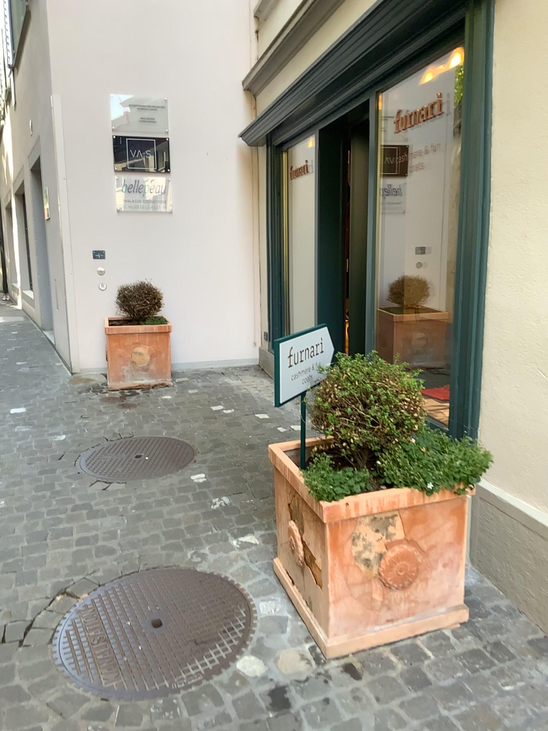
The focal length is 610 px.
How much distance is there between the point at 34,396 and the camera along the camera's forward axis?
4949mm

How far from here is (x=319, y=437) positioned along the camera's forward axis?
216 centimetres

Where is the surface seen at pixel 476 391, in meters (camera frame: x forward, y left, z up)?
(2.43, -0.80, -0.11)

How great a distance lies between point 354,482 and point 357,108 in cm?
264

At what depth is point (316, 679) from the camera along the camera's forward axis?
1937 mm

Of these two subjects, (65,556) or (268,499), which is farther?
(268,499)

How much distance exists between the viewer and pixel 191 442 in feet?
13.0

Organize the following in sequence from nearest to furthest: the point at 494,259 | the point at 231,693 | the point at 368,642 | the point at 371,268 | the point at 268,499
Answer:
the point at 231,693 < the point at 368,642 < the point at 494,259 < the point at 268,499 < the point at 371,268

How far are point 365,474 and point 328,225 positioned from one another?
2.80 meters

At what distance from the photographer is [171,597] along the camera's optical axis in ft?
7.82

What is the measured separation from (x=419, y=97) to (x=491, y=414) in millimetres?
1581

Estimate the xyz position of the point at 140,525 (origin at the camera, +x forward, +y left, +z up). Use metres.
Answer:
(2.91, 0.65, -0.78)

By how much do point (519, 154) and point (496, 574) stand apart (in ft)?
5.10

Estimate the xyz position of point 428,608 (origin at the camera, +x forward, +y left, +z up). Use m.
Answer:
(2.13, -0.54, -0.86)

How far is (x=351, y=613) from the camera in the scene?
2.03 metres

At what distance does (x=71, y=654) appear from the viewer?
210cm

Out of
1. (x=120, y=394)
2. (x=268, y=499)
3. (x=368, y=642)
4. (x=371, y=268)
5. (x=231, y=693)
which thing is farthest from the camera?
(x=120, y=394)

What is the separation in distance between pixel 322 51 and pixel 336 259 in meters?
1.37

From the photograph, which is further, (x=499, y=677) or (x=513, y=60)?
(x=513, y=60)

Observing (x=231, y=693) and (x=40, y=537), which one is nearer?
(x=231, y=693)

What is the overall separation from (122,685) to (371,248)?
256 cm

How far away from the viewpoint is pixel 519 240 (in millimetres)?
2143

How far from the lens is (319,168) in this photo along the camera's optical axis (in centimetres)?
447
